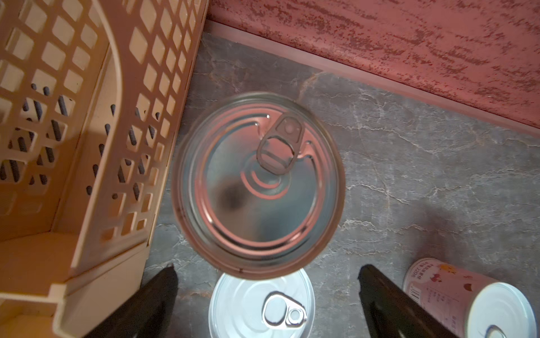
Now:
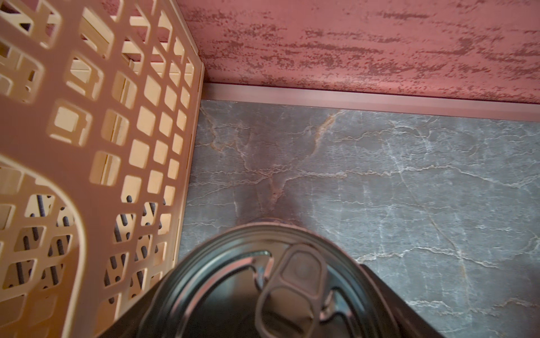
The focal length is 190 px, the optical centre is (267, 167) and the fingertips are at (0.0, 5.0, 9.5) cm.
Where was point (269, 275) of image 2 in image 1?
[267, 129]
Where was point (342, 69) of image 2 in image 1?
[329, 36]
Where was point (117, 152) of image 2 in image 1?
[146, 37]
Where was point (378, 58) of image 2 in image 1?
[359, 32]
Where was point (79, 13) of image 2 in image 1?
out of view
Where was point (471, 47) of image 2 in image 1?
[422, 39]
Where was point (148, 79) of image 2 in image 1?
out of view
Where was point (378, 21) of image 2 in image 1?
out of view
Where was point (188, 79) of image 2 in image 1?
[196, 6]
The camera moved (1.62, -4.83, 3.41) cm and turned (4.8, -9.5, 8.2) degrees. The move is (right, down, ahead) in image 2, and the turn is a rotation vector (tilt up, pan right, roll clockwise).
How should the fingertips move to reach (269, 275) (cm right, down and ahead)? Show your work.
Same point in image 1: (267, 129)
Lens distortion: small, but non-square pixels can throw off triangulation
Depth by eye ≈ 6.5 cm
Right of the camera ≈ 0.0 cm
Down from the camera ≈ 3.5 cm
From the fingertips = (right, down, depth) - fingertips = (0.0, 3.5, 6.5) - (0.0, 5.0, 9.5) = (0.0, -1.5, -3.0) cm
If I closed now, would that point be between the fingertips? no
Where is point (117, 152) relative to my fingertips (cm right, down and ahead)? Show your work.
Same point in image 1: (146, 37)
Lens distortion: small, but non-square pixels can throw off triangulation
Depth by eye ≈ 10.1 cm
Right of the camera = (x - centre x) · depth / focal length = (117 - 267) · 10.1 / 190 = -8.0 cm
Down from the camera = (y - centre y) · depth / focal length = (152 - 167) · 10.1 / 190 = -0.8 cm
From the fingertips = (right, down, depth) - fingertips = (-8.0, -0.8, 10.1) - (0.0, 5.0, 9.5) = (-8.0, -5.8, 0.6) cm
If I closed now, would that point be between the fingertips? no
